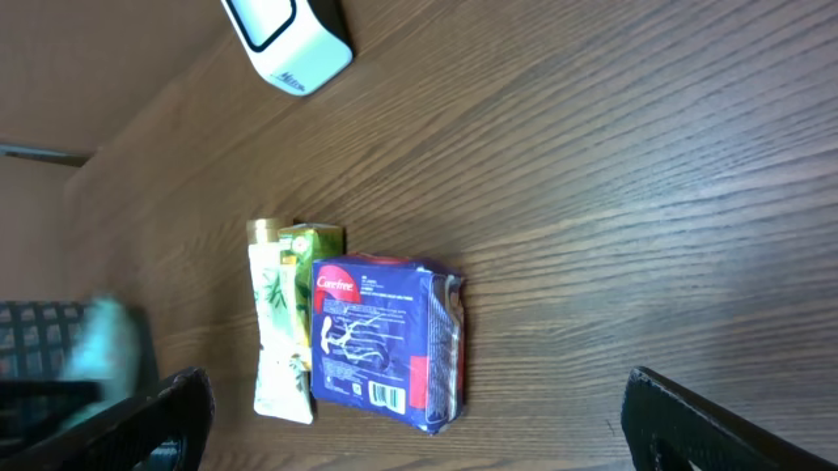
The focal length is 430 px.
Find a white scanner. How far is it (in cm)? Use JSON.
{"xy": [292, 30], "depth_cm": 38.6}
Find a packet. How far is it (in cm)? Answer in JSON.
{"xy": [388, 321], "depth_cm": 31.3}
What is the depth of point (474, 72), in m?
0.35
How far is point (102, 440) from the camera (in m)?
0.06
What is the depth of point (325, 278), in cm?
35.6
